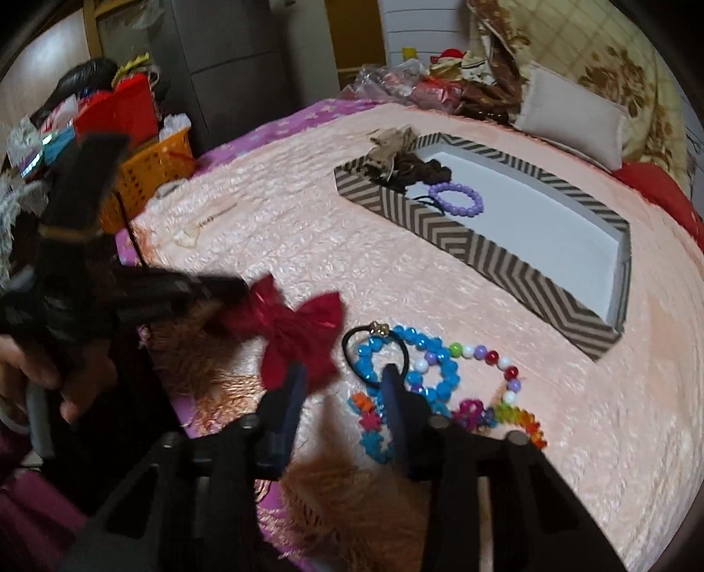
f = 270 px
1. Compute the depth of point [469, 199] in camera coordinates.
About 28.0 cm.
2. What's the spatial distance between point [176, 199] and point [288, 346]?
About 40.3 cm.
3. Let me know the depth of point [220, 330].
About 20.2 cm.
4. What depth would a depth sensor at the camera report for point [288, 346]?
About 17.8 cm.
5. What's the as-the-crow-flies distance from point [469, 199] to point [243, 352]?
About 29.2 cm.
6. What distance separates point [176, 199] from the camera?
About 39.8 cm.
